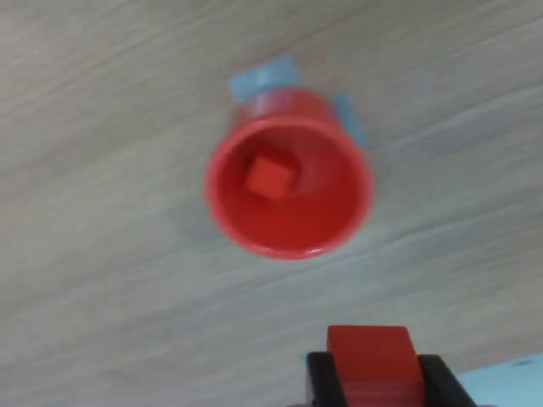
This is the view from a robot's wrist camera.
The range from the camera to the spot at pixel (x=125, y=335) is 46 centimetres.
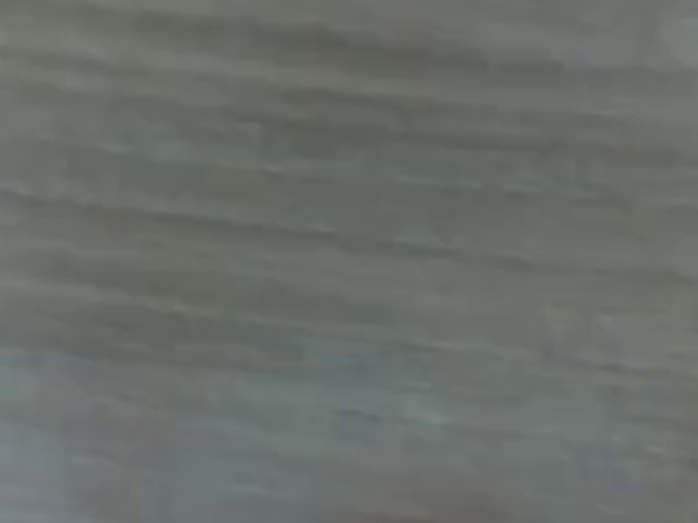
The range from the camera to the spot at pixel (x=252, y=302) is 16 centimetres.
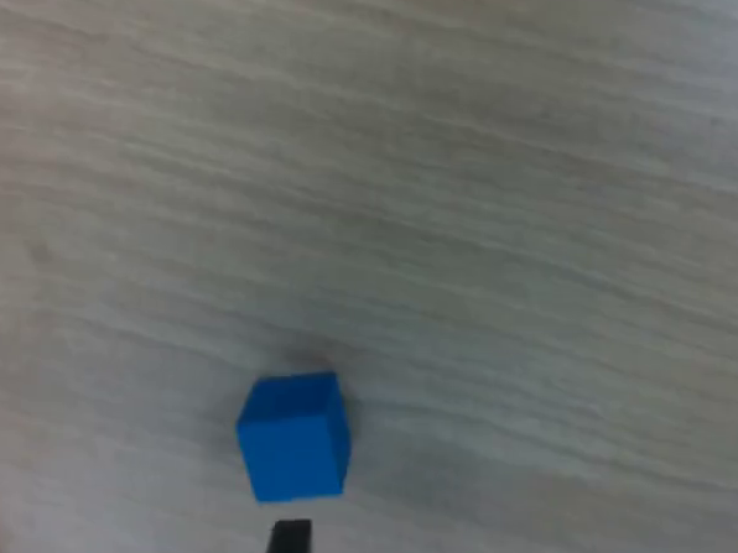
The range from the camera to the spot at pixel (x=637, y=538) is 24 centimetres.
